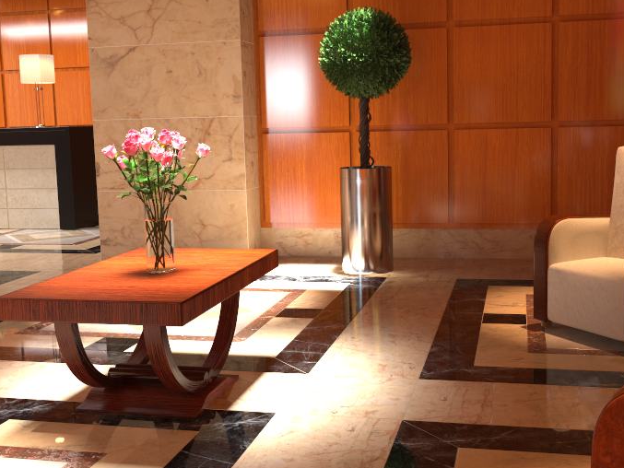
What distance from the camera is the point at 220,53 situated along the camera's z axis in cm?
653

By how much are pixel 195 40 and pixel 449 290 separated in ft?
9.55

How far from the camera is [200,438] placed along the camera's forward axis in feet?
9.83

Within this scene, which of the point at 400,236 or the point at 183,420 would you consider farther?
the point at 400,236

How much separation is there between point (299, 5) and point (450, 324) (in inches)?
130

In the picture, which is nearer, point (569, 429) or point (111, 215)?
point (569, 429)

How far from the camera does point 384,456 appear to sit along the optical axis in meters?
2.78

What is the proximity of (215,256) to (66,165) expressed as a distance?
5846 mm

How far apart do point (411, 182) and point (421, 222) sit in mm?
334

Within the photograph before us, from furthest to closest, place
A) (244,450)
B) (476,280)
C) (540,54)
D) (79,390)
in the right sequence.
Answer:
(540,54), (476,280), (79,390), (244,450)

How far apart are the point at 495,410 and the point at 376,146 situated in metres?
3.74

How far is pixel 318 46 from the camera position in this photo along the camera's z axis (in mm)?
6645

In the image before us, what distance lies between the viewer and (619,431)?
1654mm

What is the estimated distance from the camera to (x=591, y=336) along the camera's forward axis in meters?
4.18

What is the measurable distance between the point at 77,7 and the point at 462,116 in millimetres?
6919

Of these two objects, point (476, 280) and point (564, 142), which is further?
point (564, 142)

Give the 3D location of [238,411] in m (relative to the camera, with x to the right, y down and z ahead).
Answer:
(-0.29, 0.70, 3.27)

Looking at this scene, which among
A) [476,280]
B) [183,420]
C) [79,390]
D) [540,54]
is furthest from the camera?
[540,54]

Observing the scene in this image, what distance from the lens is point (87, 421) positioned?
10.6 feet

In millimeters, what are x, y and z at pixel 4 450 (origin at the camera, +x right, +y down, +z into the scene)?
(-1098, 771, 2960)

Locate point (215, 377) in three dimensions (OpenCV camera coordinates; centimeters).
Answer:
(-41, 62, 353)

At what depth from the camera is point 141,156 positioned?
3.36 m

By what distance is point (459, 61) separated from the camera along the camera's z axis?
6.39m
